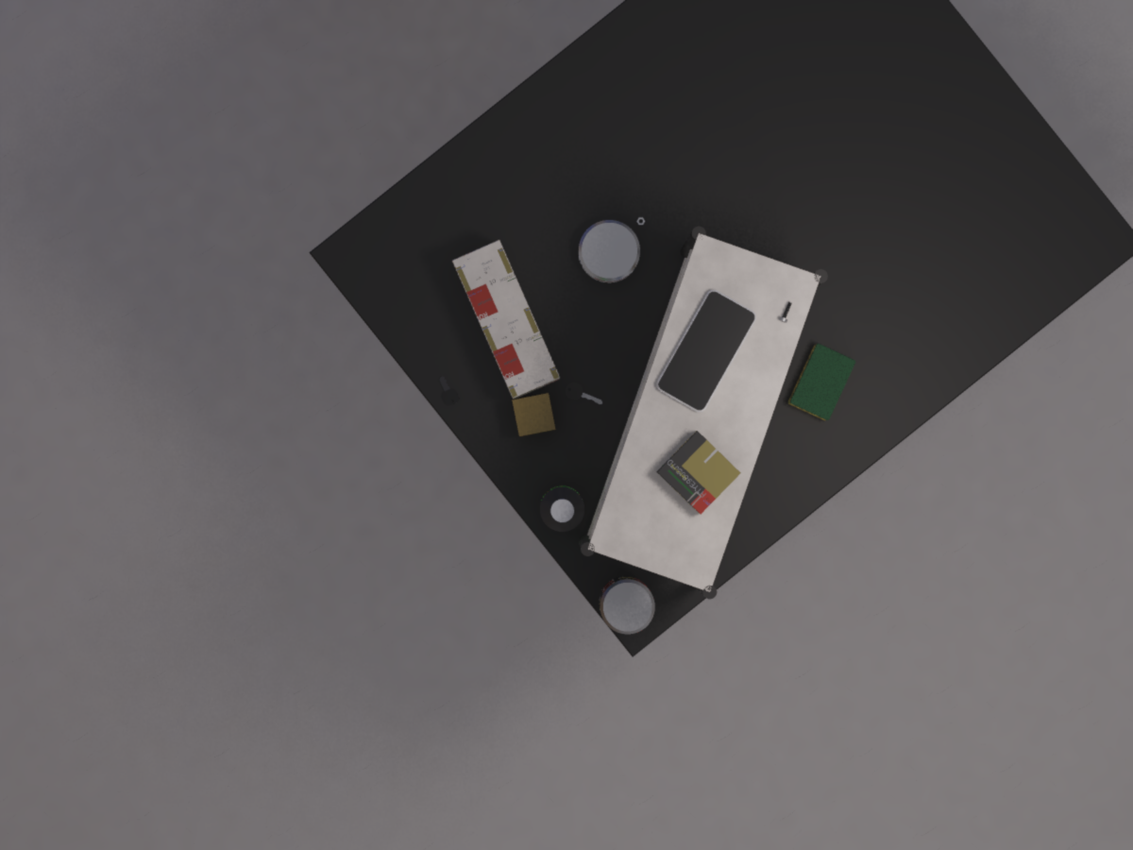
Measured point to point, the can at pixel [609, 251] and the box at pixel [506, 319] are 17 centimetres apart.
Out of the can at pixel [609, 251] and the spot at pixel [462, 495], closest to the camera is the can at pixel [609, 251].
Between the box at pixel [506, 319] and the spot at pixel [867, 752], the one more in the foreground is the box at pixel [506, 319].
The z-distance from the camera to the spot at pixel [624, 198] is 364 centimetres.
